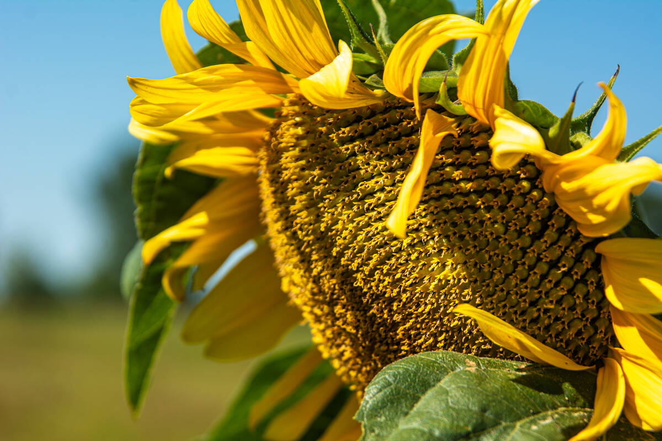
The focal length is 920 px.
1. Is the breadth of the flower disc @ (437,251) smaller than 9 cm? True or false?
false
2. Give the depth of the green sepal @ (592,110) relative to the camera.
The camera is 37.1 cm from the green sepal @ (592,110).
